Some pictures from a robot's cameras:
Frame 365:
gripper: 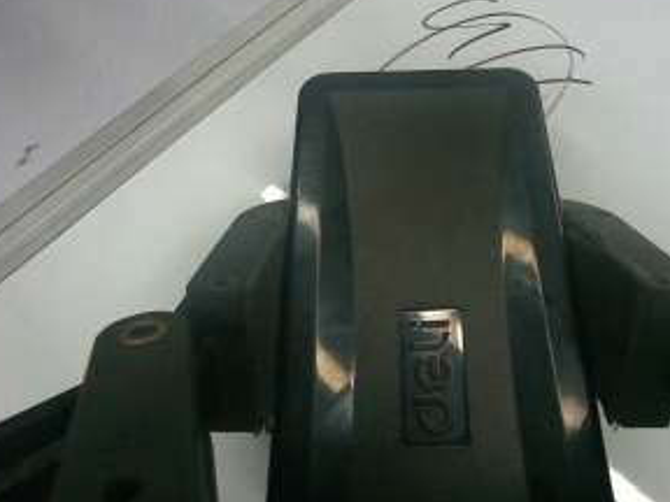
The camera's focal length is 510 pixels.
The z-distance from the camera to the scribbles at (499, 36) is 5.8 in.
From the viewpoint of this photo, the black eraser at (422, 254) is 3.1 in away.
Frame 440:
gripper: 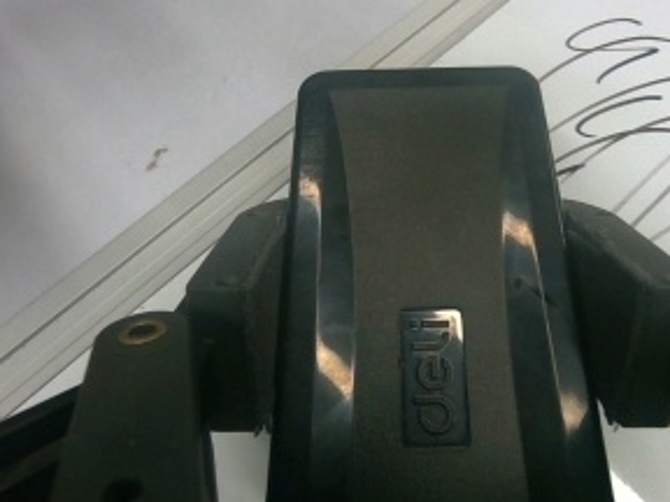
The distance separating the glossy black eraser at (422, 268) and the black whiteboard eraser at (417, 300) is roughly 0.2 in.
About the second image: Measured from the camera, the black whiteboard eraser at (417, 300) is 3.0 in away.
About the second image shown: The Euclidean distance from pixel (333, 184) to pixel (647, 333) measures 2.1 in.
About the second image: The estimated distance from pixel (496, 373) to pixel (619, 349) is 0.7 in.
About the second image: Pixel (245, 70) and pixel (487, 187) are 4.1 in apart.
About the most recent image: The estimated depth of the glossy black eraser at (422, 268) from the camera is 3.1 in.
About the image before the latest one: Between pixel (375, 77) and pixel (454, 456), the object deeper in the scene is pixel (375, 77).
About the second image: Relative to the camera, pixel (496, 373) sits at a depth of 2.8 in.
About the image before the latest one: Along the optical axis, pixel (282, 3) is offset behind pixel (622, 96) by 1.5 in.
